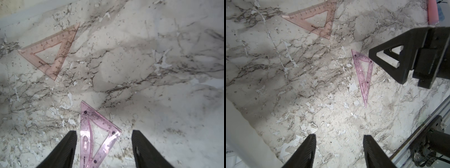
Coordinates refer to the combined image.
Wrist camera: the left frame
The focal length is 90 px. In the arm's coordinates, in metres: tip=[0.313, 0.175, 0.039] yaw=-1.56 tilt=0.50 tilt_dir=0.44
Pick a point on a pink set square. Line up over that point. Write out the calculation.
Pink set square: pixel (85, 139)
Going straight down, the gripper lands at: (107, 122)
Error right in the picture ≈ -0.033 m
Error up in the picture ≈ -0.027 m
Picture right, in the arm's axes = (cos(yaw), sin(yaw)) = (cos(-1.56), sin(-1.56)) = (0.011, -1.000)
Picture up, in the arm's axes = (-sin(yaw), cos(yaw)) = (1.000, 0.011)
Move = error right × picture right + error up × picture up = -0.033 × (0.011, -1.000) + (-0.027) × (1.000, 0.011) = (-0.027, 0.033) m
Target = tip + move = (0.313, 0.175) + (-0.027, 0.033) = (0.286, 0.208) m
Length of the move = √((-0.027)² + 0.033²) = 0.043 m
Lined up already (within 0.02 m)? 0.043 ≥ 0.02, so no
